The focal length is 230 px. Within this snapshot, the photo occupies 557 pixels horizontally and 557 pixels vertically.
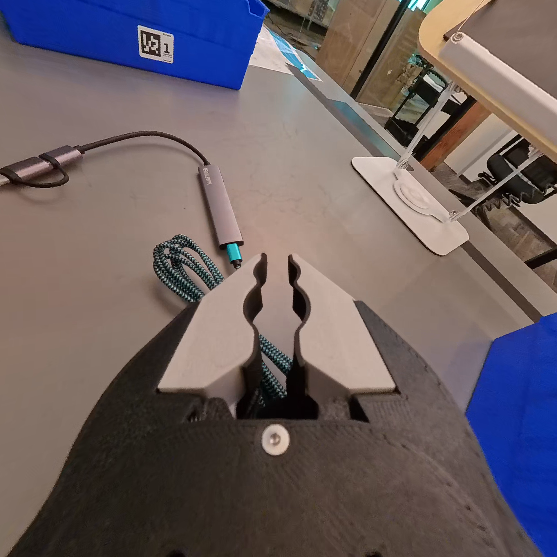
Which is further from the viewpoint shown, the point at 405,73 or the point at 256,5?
the point at 405,73

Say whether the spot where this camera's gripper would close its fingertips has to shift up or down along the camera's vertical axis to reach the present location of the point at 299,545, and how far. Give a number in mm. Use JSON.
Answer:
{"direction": "down", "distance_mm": 57}

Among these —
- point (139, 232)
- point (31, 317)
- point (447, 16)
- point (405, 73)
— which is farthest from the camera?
point (405, 73)

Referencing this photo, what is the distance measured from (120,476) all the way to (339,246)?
265 millimetres

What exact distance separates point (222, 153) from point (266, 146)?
8.0 centimetres

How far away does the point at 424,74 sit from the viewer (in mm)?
1583

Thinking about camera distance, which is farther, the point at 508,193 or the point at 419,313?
the point at 508,193

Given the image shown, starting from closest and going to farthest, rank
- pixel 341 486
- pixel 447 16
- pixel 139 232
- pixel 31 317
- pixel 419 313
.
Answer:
pixel 341 486
pixel 31 317
pixel 139 232
pixel 419 313
pixel 447 16

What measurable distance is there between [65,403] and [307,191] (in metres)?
0.30

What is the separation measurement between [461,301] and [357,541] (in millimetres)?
363

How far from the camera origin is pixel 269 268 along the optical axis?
0.713 ft

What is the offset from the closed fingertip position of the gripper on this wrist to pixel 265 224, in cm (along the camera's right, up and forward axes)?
(-1.4, 4.2, 9.5)

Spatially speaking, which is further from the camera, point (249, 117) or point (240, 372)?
point (249, 117)

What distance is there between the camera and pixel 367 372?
0.07 m

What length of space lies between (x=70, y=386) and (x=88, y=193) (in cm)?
14.6

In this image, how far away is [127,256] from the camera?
172mm

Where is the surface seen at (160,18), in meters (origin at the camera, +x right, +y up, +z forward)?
(-0.137, 0.303, 0.272)

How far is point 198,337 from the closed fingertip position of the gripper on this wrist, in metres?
0.09

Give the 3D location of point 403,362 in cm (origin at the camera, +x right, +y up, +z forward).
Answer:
(3.8, -2.5, 7.1)

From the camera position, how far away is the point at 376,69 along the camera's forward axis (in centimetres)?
295.0

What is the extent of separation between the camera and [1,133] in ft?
0.60

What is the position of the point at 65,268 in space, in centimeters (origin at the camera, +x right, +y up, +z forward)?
(-13.8, 0.6, 15.2)

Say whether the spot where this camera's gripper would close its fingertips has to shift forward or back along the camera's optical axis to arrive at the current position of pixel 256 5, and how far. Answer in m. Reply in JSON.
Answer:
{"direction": "forward", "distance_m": 0.174}

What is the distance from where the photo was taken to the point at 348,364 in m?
0.07

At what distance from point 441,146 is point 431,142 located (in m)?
0.77

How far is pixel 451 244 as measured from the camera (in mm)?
385

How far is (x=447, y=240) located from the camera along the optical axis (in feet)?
1.28
